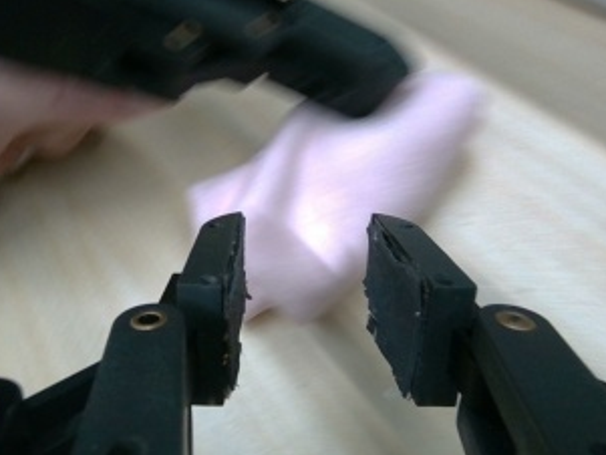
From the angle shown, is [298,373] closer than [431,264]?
No

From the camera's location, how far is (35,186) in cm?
18.9

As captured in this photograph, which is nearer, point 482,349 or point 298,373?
point 482,349

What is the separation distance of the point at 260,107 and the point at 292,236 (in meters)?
0.08

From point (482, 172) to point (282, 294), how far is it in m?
0.08

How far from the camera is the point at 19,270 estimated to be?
0.17 m

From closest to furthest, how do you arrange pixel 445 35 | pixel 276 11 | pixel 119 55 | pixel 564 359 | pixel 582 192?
1. pixel 564 359
2. pixel 119 55
3. pixel 276 11
4. pixel 582 192
5. pixel 445 35

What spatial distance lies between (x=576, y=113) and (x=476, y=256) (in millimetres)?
59

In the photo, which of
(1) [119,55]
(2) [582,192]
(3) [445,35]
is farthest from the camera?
(3) [445,35]

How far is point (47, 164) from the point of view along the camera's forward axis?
0.632 feet

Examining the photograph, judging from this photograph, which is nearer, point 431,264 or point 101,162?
point 431,264

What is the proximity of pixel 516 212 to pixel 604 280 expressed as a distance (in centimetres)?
2.9

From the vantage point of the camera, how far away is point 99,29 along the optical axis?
0.09m

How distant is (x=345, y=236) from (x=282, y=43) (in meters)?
0.05

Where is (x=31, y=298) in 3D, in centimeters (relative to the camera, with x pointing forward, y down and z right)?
(16.6, 2.9, -10.8)

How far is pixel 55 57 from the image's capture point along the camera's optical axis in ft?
0.30

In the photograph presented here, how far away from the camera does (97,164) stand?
18.6 cm

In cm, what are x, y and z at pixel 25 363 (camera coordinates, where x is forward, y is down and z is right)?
(15.5, 5.1, -10.4)

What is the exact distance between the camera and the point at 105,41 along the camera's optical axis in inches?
3.60

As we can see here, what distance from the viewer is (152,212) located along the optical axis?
169mm

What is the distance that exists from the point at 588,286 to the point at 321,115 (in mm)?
90

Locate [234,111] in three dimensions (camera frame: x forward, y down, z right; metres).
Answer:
(0.180, -0.048, -0.029)

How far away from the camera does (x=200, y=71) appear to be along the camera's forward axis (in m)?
0.10
